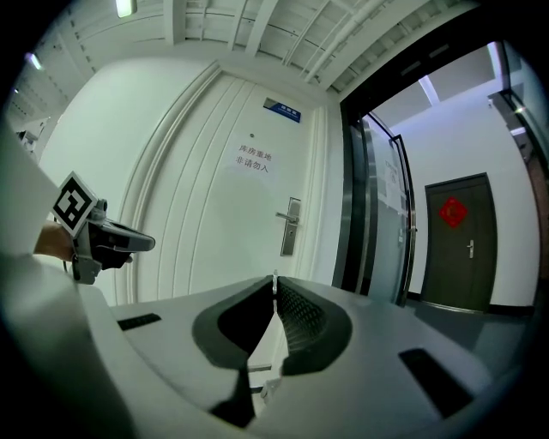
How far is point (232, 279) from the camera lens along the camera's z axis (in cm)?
59.3

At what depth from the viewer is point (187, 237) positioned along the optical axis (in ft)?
1.777

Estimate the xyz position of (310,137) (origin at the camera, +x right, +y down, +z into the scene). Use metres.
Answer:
(0.255, -0.575, 0.848)

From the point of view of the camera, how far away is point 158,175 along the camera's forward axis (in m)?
0.504

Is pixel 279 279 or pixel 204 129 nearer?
pixel 279 279

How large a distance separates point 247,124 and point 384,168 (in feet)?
3.580

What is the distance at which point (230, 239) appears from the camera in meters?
0.611

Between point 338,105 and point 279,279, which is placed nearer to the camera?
point 279,279

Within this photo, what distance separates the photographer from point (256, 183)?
26.84 inches

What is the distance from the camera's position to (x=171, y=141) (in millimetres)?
522

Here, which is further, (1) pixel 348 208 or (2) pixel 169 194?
(1) pixel 348 208

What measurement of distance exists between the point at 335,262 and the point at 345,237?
0.587 feet

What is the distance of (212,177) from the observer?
0.605m

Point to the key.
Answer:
(274, 279)

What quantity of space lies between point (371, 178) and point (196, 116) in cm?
118.9

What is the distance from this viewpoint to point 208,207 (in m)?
0.588

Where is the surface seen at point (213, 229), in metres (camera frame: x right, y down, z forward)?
(-0.299, 0.064, 0.588)

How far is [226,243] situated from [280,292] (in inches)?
22.31
